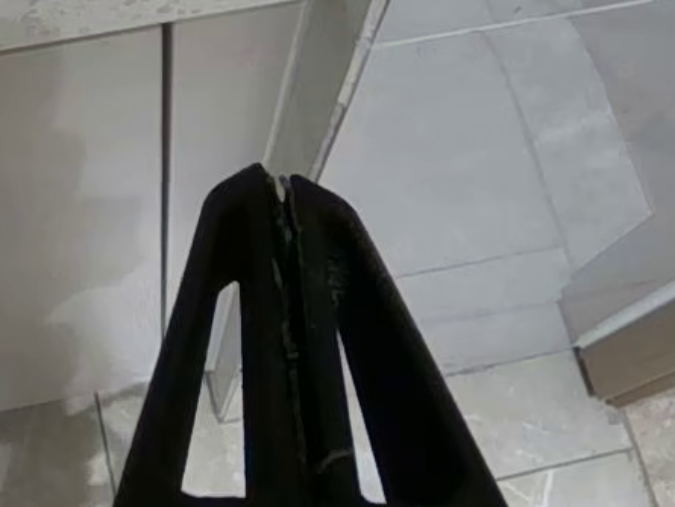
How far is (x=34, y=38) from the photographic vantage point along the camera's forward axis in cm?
29.4

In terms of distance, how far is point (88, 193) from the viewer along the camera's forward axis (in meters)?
0.467

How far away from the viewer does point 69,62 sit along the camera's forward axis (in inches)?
13.49

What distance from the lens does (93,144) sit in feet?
1.370

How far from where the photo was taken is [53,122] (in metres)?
0.385

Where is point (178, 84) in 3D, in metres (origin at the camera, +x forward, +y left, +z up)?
(0.383, 0.064, 0.068)

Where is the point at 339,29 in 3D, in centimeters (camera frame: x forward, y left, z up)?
(33.4, 0.1, 7.6)

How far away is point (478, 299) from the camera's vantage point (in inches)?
30.87

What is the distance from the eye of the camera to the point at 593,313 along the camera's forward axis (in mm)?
919

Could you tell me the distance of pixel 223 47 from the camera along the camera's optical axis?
367mm

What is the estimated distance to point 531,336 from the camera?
94.8cm

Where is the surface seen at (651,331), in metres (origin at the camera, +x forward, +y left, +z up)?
(0.922, -0.275, -0.070)
